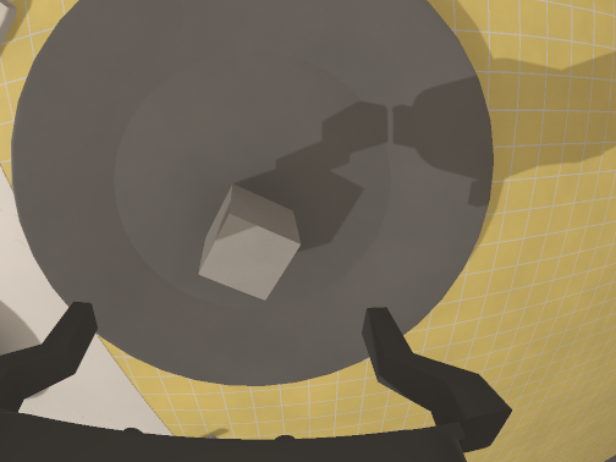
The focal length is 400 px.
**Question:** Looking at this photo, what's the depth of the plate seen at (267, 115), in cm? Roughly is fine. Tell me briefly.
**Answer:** About 18 centimetres.

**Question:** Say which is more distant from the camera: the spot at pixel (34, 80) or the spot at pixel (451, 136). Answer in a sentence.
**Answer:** That would be the spot at pixel (451, 136).

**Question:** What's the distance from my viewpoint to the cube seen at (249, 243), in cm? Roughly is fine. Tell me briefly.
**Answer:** 18 centimetres or so.

